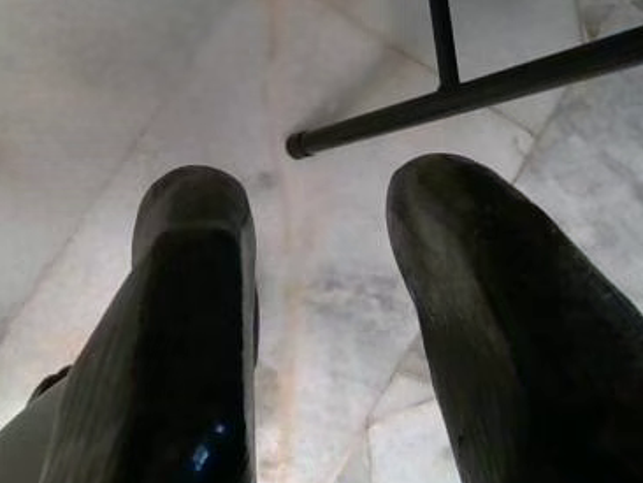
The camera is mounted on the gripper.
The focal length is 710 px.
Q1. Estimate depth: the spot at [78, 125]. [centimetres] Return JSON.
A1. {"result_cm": 63.0}

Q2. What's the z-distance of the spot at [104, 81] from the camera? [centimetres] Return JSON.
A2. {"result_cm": 63.2}

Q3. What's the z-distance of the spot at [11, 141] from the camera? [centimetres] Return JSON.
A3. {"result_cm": 62.2}

